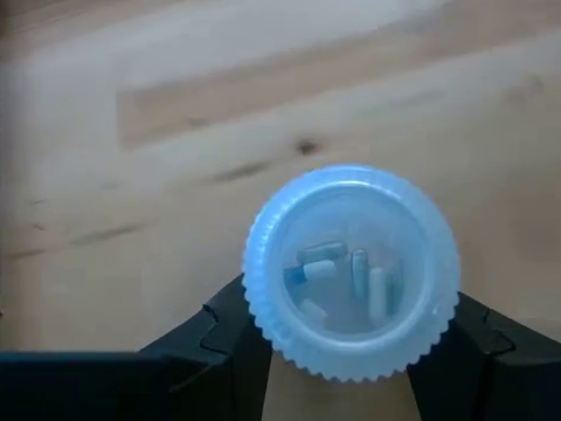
Input: Estimate how far pixel (16, 226) lies from the pale ribbed-cap pill bottle at (351, 271) in the physical scene. Reply in plain English.
Output: The Euclidean distance from the pale ribbed-cap pill bottle at (351, 271) to pixel (16, 226) measures 13.3 centimetres.
Input: What is the direct line distance between pixel (235, 216) and pixel (231, 233)? Reply in plain English.
Output: Measured in 3D, the distance from pixel (235, 216) to pixel (231, 233) is 0.6 centimetres.
Input: From the camera's viewpoint, is the pale ribbed-cap pill bottle at (351, 271) closer in than pixel (106, 118)? Answer yes or no.
Output: Yes.
